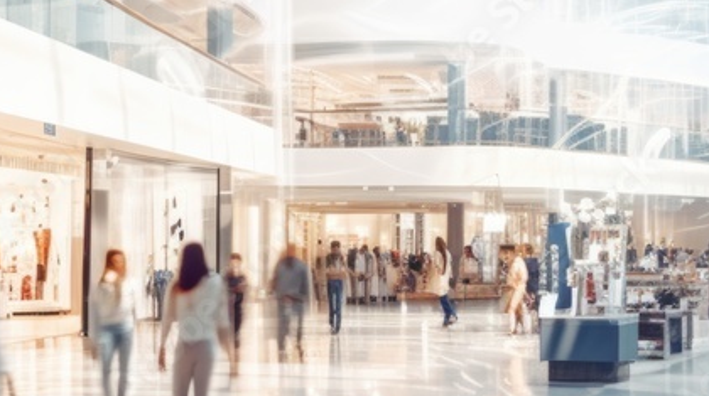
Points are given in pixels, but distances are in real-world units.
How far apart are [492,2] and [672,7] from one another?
14.9 m

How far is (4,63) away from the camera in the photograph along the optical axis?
47.9 feet

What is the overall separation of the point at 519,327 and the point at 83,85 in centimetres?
990

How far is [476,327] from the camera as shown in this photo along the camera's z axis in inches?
957

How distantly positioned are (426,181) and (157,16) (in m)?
9.61

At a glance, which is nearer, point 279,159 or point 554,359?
point 554,359

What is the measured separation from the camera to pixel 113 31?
18.4 metres

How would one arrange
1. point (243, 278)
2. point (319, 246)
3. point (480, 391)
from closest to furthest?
1. point (480, 391)
2. point (243, 278)
3. point (319, 246)

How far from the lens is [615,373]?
1456 centimetres

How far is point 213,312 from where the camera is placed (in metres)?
9.16

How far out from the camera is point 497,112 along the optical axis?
36.2 m

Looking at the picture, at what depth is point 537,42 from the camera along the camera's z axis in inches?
1535

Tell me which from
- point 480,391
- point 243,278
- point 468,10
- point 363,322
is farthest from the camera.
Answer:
point 468,10

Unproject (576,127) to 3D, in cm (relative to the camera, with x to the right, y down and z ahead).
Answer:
(704, -225, 3948)

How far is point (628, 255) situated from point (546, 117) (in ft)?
24.8

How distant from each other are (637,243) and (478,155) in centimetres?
1280

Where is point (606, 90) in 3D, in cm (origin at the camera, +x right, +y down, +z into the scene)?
(871, -373, 4297)

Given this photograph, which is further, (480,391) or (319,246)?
(319,246)

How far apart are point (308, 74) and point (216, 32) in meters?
11.4

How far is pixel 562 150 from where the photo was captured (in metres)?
38.1

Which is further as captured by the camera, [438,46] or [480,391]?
[438,46]

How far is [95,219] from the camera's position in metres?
20.3

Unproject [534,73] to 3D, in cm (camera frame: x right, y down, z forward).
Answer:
(566, -393, 3920)
